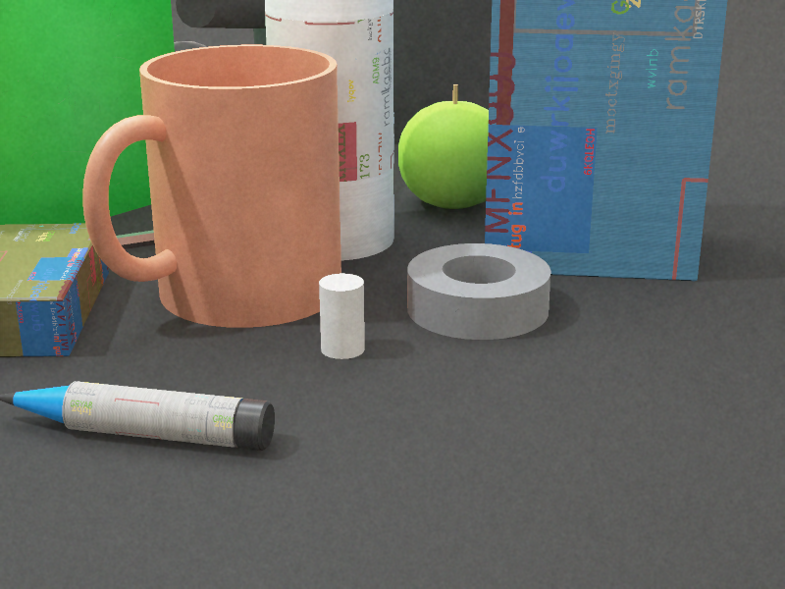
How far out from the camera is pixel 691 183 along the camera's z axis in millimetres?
535

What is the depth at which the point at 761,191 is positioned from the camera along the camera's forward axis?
67.2 centimetres

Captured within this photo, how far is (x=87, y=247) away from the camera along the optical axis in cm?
52.4

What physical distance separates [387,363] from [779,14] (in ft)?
2.745

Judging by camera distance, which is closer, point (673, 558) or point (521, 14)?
point (673, 558)

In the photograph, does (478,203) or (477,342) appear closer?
(477,342)

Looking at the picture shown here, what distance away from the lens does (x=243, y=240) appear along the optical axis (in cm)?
49.4

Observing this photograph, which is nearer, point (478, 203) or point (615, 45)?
point (615, 45)

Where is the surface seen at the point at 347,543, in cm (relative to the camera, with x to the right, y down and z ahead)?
(-1.4, 7.6, 36.7)

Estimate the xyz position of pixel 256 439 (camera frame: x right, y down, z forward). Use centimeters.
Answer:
(-4.6, 4.9, 40.8)

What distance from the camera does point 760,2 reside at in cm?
122.0

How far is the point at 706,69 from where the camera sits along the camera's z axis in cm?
51.4

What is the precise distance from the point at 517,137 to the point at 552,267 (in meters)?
0.065

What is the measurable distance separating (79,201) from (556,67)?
259 mm

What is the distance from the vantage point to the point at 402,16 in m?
0.725

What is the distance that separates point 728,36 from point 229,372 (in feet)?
2.434

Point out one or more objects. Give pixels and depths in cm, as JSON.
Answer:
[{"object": "marker", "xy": [153, 413], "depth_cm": 41.5}]

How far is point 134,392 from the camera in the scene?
0.420m
